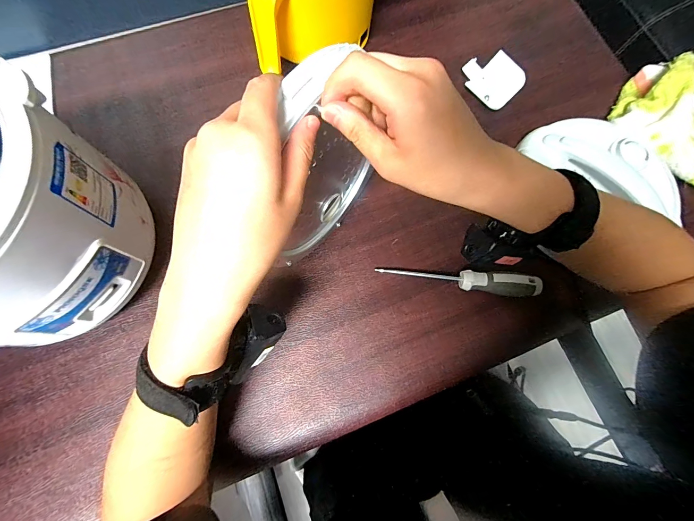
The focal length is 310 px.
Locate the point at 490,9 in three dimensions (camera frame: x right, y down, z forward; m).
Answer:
(0.233, -0.406, 0.506)

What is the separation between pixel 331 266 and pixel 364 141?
0.644 ft

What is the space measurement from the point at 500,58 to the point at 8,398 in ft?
2.423

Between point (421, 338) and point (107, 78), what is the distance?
1.789 feet

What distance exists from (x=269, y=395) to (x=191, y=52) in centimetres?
48.7

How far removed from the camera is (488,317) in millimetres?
372

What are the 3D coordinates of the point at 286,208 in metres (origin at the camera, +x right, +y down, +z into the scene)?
(-0.035, -0.030, 0.182)

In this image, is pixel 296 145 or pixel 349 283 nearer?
pixel 296 145

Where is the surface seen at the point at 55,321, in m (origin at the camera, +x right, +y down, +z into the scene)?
(-0.246, 0.051, 0.263)

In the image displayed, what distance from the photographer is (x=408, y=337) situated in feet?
1.172

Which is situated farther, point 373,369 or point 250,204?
point 373,369

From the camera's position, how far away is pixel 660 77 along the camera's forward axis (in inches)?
16.39

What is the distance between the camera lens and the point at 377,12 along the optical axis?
0.502 meters

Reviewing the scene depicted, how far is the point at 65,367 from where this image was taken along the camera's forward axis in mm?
339

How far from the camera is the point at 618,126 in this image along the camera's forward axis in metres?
0.412

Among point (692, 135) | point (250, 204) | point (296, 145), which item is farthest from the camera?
point (692, 135)

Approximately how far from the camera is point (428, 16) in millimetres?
499

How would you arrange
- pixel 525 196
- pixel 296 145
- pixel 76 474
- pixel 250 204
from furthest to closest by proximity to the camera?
pixel 76 474
pixel 525 196
pixel 296 145
pixel 250 204

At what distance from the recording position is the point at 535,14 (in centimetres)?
49.1

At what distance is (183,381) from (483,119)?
1.546 ft

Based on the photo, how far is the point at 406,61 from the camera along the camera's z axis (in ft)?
0.588

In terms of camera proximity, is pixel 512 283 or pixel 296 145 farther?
pixel 512 283

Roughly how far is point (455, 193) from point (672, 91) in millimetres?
422
